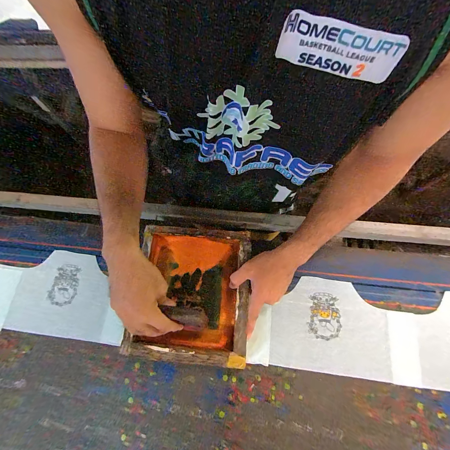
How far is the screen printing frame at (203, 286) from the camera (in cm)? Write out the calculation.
Endpoints: (187, 227), (187, 363)
True span ~ 26.9 cm
Apparent span = 363 - 227 = 136 px
Focal length ~ 230 px
Depth = focal length * true span / apparent span = 230 * 26.9 / 136 = 45.5 cm
